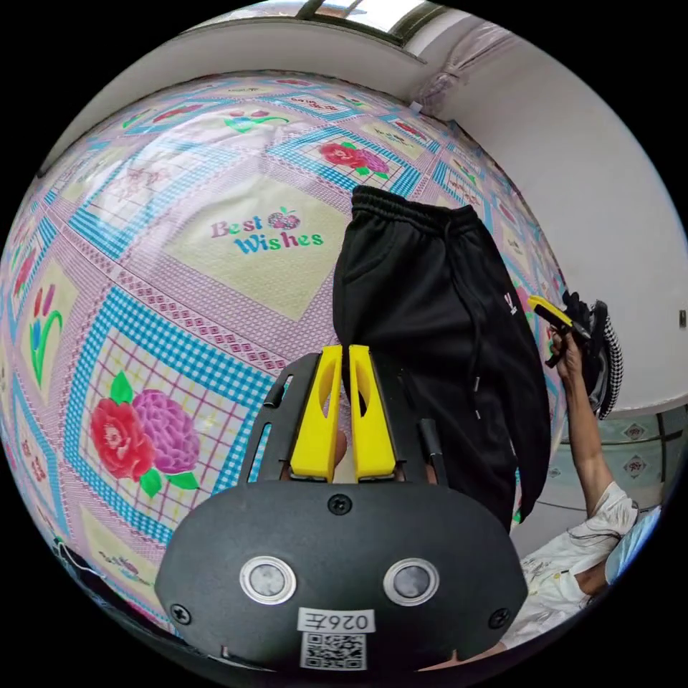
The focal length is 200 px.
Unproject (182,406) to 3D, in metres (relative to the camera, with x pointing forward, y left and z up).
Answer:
(0.136, 0.144, -0.050)

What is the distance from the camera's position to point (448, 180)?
40.4 centimetres

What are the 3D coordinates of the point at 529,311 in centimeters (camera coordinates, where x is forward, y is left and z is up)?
(42.6, -50.7, 10.4)

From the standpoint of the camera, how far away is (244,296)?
6.83 inches

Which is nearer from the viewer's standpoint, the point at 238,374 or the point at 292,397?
the point at 292,397

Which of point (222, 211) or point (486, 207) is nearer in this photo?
point (222, 211)

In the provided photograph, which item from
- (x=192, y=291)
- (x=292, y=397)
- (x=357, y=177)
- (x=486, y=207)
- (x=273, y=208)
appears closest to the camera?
(x=292, y=397)

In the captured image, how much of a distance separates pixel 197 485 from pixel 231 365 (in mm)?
119

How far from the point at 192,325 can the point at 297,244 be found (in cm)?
13.7

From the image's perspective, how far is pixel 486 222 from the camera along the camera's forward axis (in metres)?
0.434

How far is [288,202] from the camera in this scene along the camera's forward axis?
0.207 m

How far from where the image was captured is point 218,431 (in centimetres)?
14.6

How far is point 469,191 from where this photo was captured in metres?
0.446

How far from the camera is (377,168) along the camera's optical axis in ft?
0.952

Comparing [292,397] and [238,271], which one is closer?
[292,397]

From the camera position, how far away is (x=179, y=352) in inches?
5.62

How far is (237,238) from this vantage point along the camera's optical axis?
0.583 feet

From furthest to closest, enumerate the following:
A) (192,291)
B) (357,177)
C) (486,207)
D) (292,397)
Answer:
1. (486,207)
2. (357,177)
3. (192,291)
4. (292,397)

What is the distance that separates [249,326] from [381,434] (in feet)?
0.501

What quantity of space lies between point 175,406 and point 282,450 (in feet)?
0.475

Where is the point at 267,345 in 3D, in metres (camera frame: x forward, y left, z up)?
(0.176, 0.074, 0.003)

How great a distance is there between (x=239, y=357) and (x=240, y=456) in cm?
8.8

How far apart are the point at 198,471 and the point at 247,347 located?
0.411 ft
